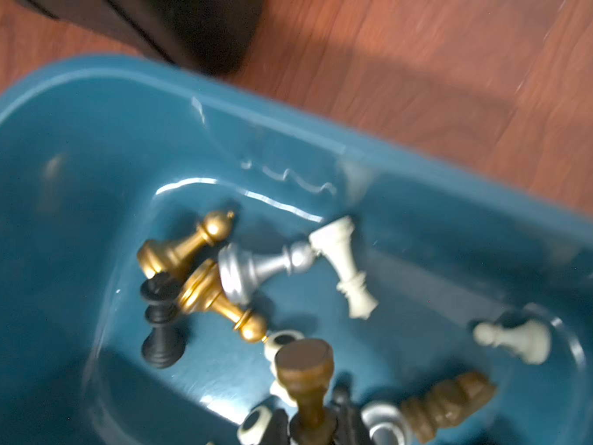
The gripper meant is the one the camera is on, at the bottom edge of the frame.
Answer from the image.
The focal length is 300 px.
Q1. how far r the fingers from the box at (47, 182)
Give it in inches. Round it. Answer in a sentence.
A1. Distance is 5 inches.

